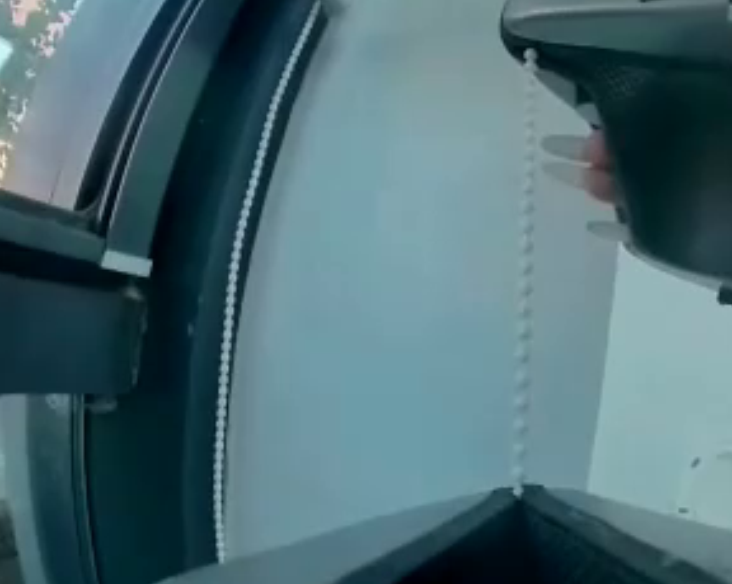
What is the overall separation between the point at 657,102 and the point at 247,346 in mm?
260

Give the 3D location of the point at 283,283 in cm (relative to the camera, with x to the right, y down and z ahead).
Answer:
(-5.4, -0.6, 26.1)

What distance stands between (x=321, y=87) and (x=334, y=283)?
0.487ft

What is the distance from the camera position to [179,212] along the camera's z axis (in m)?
0.259

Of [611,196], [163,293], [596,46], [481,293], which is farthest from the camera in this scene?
[163,293]

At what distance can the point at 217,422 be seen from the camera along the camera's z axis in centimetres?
25.4

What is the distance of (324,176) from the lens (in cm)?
26.1

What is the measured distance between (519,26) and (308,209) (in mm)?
182

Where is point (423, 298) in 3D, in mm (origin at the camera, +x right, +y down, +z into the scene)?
(31, 3, 216)

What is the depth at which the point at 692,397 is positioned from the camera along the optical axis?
3.730 feet

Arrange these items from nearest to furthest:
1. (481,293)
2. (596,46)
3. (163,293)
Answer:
(596,46), (481,293), (163,293)

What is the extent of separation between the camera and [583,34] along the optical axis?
88 millimetres

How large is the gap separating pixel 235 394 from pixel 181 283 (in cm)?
7.9

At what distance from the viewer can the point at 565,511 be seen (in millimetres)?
77

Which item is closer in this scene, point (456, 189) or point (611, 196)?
point (611, 196)

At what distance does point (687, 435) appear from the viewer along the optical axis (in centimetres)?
111.4

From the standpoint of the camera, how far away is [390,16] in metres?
0.263

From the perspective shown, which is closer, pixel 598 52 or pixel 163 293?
pixel 598 52

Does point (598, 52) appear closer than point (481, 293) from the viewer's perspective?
Yes

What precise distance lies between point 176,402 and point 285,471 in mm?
80

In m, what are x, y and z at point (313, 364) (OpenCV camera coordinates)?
(-0.033, 0.044, 0.242)

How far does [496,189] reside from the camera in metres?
0.204
